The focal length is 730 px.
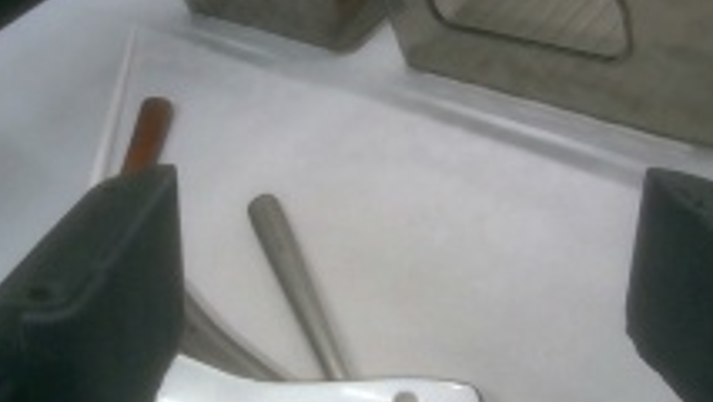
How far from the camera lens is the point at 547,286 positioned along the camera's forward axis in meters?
0.231

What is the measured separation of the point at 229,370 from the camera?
0.784ft

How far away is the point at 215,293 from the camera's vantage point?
273mm

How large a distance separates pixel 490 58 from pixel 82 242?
0.761 feet

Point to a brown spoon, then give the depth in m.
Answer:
(152, 135), 0.362 m

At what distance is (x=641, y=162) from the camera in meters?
0.252

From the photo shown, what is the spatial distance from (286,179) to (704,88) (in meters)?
0.162

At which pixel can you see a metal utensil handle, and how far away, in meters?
(292, 279), 0.261 meters

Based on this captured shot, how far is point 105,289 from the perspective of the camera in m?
0.073

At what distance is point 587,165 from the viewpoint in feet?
0.850

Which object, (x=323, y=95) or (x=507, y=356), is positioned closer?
(x=507, y=356)

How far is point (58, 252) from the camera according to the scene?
0.253 feet

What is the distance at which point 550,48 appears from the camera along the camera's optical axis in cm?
26.0

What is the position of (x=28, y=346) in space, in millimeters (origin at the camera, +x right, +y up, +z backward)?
(-30, -13, -66)

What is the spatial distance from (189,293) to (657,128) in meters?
0.179

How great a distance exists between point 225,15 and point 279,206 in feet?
0.553

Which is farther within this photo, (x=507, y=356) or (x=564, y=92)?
(x=564, y=92)

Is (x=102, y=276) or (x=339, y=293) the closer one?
(x=102, y=276)

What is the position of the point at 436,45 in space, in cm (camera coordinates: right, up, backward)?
(3.4, 6.6, -30.5)
